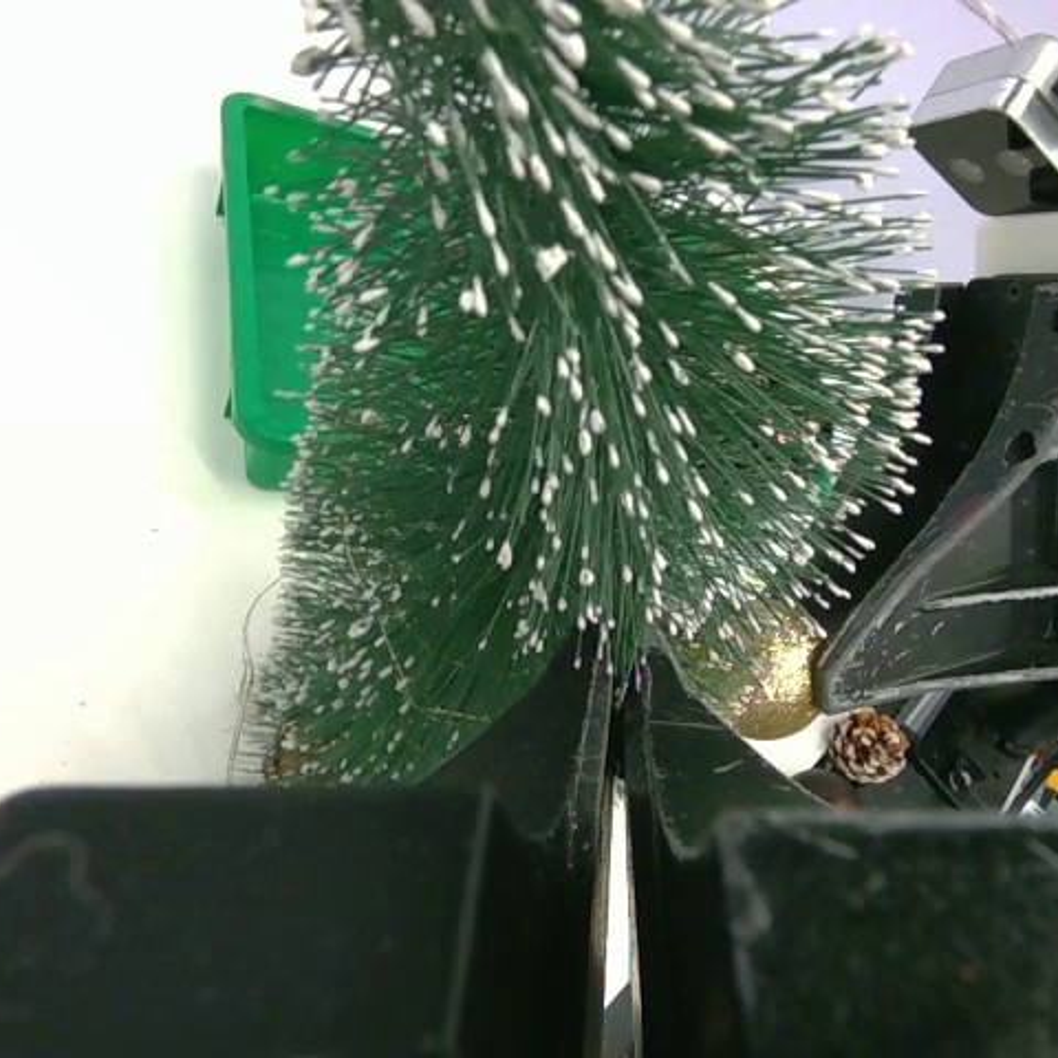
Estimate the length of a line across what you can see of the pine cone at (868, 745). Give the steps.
Real span: about 4.3 cm
Opposite edges: (832, 738), (905, 754)
Span in pixels = sqrt((905 - 832)^2 + (754 - 738)^2) = 75 px
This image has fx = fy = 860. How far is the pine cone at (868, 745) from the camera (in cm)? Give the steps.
Depth = focal length * real span / span in pixels = 860 * 4.3 / 75 = 49.3 cm
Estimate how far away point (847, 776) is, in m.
0.51
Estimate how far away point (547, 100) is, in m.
0.10
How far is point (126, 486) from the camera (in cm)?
39.5
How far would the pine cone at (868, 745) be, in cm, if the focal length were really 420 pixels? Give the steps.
Depth = focal length * real span / span in pixels = 420 * 4.3 / 75 = 24.1 cm
